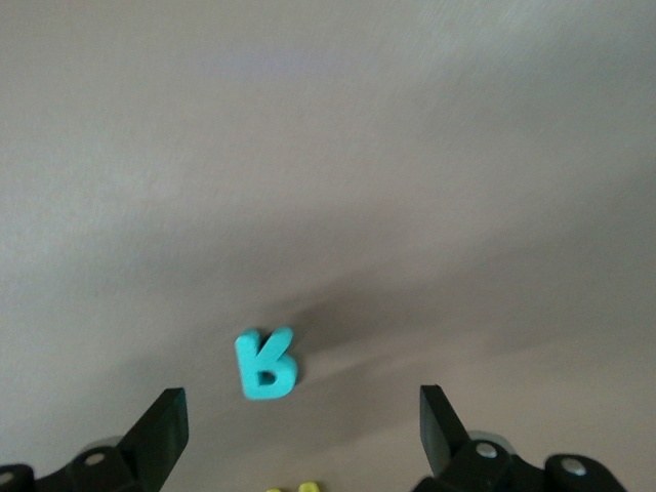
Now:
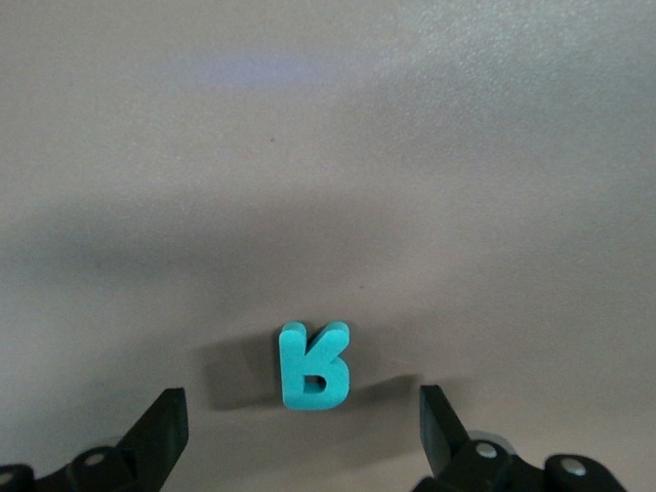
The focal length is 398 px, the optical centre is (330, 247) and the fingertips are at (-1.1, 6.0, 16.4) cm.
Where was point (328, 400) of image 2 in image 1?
[279, 390]
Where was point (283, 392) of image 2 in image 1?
[243, 386]
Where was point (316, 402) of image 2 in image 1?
[269, 392]
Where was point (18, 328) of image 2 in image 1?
[37, 349]
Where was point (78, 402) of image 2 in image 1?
[84, 403]
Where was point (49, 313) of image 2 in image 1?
[59, 336]
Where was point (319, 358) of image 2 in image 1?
[267, 357]
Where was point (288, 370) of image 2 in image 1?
[244, 368]
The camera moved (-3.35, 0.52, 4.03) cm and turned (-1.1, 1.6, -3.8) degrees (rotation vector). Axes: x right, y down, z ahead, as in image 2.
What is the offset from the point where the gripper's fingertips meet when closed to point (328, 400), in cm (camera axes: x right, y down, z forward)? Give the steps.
Match in image 1: (279, 390)
Lens distortion: small
Corrected for the turn = (279, 390) rotated by (1.1, -1.6, 3.8) degrees = (259, 378)
Parallax in x = 259 - 328 = -69 px
Pixels from centre = 259 - 330 = -71 px
Depth = (focal length · move right - pixels from centre · move ahead) / parallax = (398 · (-3.35) - (-71) · 4.03) / (-69) = (-1333.3 - (-286.13)) / (-69) = -1047.17 / (-69) = 15.2 cm
Right of the camera = (x - centre x) · depth / focal length = (328 - 330) · 15.2 / 398 = -0.1 cm
Down from the camera = (y - centre y) · depth / focal length = (400 - 247) · 15.2 / 398 = 5.8 cm
Offset = (right, down, depth) - fingertips = (-0.1, 5.8, 15.2) - (-1.1, 6.0, 16.4) = (1.0, -0.2, -1.2) cm
Between the fingers? yes
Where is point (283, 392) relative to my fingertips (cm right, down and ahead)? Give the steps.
Match in image 1: (243, 386)
Lens distortion: small
Corrected for the turn = (243, 386) rotated by (1.1, -1.6, 3.8) degrees = (223, 372)
Parallax in x = 223 - 283 = -60 px
Pixels from centre = 223 - 330 = -107 px
Depth = (focal length · move right - pixels from centre · move ahead) / parallax = (398 · (-3.35) - (-107) · 4.03) / (-60) = (-1333.3 - (-431.21)) / (-60) = -902.09 / (-60) = 15.0 cm
Right of the camera = (x - centre x) · depth / focal length = (283 - 330) · 15.0 / 398 = -1.8 cm
Down from the camera = (y - centre y) · depth / focal length = (392 - 247) · 15.0 / 398 = 5.5 cm
Offset = (right, down, depth) - fingertips = (-1.8, 5.5, 15.0) - (-1.1, 6.0, 16.4) = (-0.7, -0.5, -1.4) cm
Between the fingers? yes
